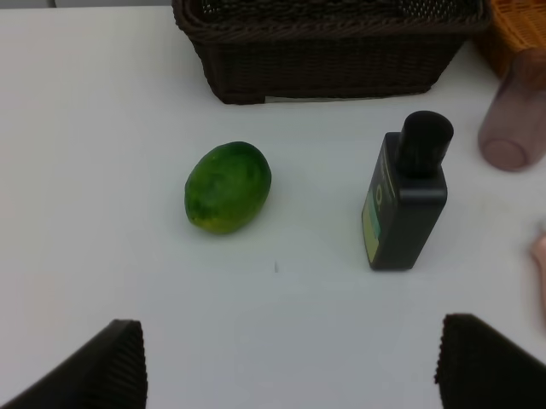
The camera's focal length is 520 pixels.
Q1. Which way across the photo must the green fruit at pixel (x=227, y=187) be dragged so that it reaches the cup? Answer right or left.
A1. Right.

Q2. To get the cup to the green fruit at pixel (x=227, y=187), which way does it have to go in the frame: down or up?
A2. Down.

